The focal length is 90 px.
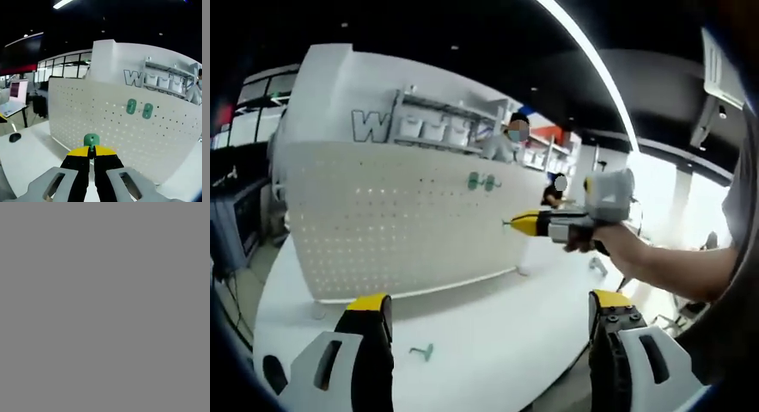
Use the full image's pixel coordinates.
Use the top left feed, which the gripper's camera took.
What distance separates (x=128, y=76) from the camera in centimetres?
255.1

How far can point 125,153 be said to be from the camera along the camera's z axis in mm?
269

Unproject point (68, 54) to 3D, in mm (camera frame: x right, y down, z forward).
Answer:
(-1650, -2448, 3959)

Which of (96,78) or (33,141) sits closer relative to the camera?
(33,141)

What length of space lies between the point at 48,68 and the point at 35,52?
5336 mm

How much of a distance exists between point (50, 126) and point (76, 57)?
4134 mm

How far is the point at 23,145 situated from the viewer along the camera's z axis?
31.3 cm

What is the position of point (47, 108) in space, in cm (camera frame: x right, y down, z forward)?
(-159.9, 21.5, 234.6)

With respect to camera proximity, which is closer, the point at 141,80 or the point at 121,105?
the point at 121,105

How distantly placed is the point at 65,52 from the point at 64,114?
457.9 centimetres

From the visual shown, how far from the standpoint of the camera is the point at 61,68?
429.4 centimetres

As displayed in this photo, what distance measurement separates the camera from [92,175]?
284mm

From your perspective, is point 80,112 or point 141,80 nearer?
point 80,112

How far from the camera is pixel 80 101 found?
1.074 ft

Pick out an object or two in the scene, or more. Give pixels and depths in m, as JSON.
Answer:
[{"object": "green hook", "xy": [90, 140], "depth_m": 0.123}, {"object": "plate", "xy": [123, 126], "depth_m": 0.264}, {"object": "pegboard", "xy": [98, 122], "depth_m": 0.304}]

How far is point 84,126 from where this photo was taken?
0.335 metres

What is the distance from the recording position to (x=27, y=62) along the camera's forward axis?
0.470m

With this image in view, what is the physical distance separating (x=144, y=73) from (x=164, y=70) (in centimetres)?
76.4
